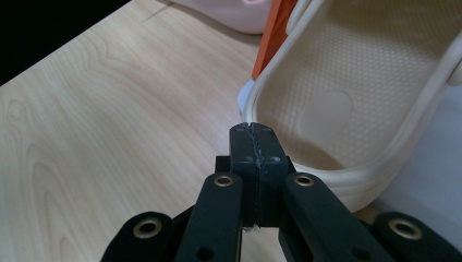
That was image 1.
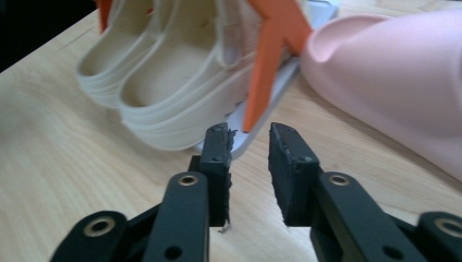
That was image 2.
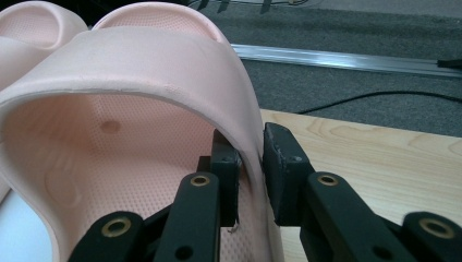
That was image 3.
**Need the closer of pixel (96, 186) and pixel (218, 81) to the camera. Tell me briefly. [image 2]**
Pixel (218, 81) is closer.

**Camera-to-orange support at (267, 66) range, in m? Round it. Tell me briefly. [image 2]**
Depth: 0.19 metres.

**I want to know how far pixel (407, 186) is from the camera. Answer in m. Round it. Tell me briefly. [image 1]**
Roughly 0.13 metres.

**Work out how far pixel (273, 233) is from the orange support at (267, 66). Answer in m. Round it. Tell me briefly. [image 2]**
0.13 metres

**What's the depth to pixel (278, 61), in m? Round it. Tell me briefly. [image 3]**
It's roughly 1.15 metres from the lens.

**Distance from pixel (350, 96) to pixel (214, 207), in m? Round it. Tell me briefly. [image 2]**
0.16 metres or so.

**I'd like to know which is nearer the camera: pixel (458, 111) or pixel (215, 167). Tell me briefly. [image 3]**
Pretty sure it's pixel (215, 167).

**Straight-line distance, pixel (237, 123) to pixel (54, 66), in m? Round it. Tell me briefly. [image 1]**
Around 0.27 metres, point to point.

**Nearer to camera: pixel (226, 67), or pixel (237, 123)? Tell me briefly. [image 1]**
It's pixel (237, 123).

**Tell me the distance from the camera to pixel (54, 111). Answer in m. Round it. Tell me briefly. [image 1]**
The depth is 0.26 metres.

